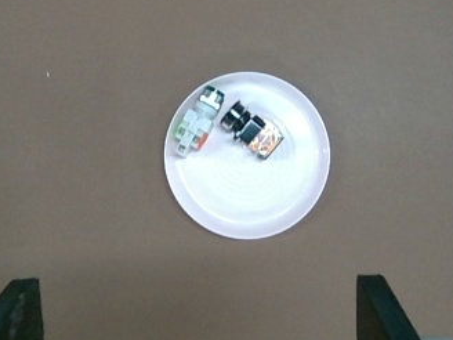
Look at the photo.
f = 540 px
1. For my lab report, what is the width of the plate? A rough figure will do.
185 mm.
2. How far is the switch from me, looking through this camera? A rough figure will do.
594 mm.
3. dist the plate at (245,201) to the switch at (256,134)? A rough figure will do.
76 mm.
